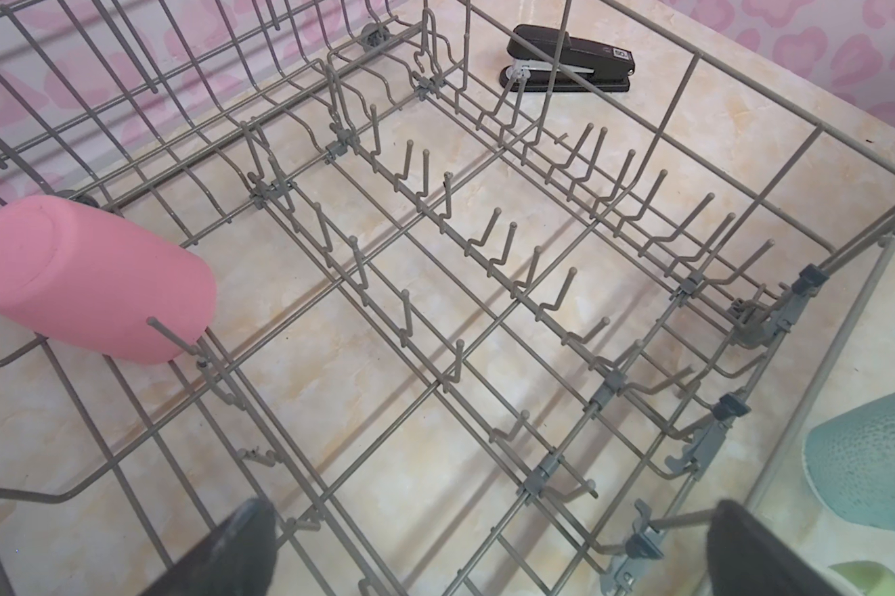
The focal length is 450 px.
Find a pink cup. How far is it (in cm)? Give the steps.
Pixel: (76, 273)
Endpoints: (70, 343), (113, 215)
Apparent size = √((113 - 70)² + (343 - 215)²) = 135 px
Real size ≈ 7.1 cm
Depth = focal length × real size / apparent size = 450 × 7.1 / 135 = 23.7 cm
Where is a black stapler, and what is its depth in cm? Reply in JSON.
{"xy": [604, 65], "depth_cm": 51.0}
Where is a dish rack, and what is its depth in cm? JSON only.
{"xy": [270, 87], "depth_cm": 48.0}
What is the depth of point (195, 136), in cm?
44.6
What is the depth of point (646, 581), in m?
0.297
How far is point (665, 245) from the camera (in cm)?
42.9
